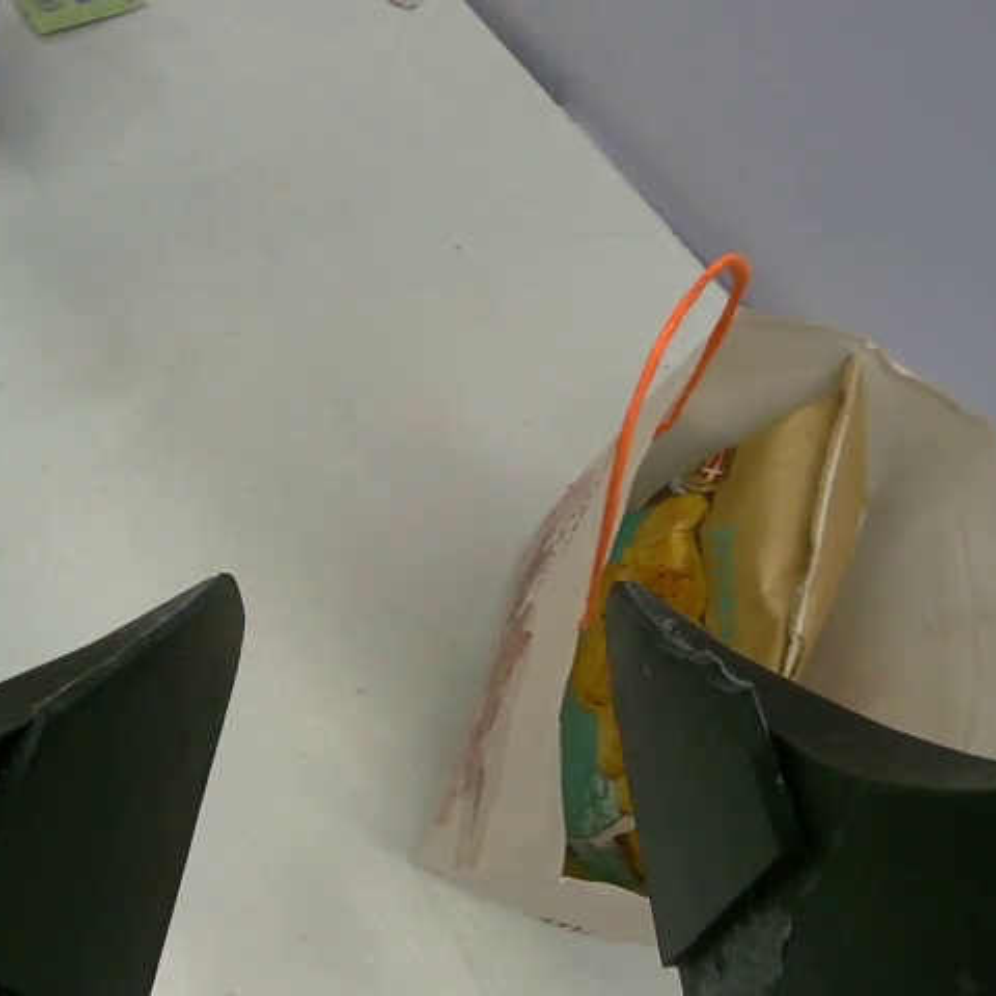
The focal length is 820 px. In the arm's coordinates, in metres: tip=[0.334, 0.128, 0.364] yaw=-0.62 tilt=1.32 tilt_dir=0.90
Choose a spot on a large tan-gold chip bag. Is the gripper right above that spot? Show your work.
Large tan-gold chip bag: pixel (804, 488)
Going straight down, the gripper lands at: (324, 790)
Offset right in the image ~ 0.158 m
Offset up in the image ~ 0.088 m
Image right, in the arm's axes = (cos(yaw), sin(yaw)) = (cos(-0.62), sin(-0.62)) = (0.814, -0.581)
Image up, in the arm's axes = (-sin(yaw), cos(yaw)) = (0.581, 0.814)
Move = offset right * image right + offset up * image up = 0.158 * (0.814, -0.581) + 0.088 * (0.581, 0.814) = (0.180, -0.020) m
Goal = tip + move = (0.334, 0.128) + (0.180, -0.020) = (0.514, 0.108) m
Length of the move = sqrt(0.180**2 + (-0.020)**2) = 0.181 m
Lined up (within 0.02 m)? 0.181 >= 0.02, so no
